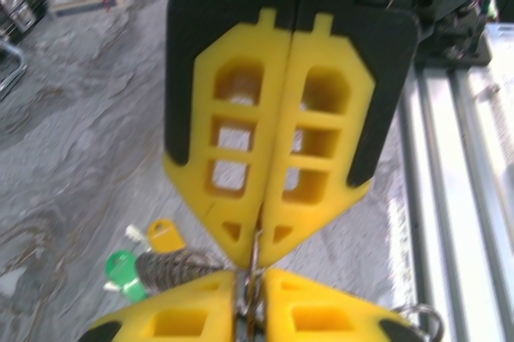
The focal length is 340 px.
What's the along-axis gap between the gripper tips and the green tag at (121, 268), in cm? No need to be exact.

11 centimeters

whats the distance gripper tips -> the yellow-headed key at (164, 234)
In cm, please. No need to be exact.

17 centimeters

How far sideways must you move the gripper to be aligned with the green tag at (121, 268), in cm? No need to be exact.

left: 9 centimeters

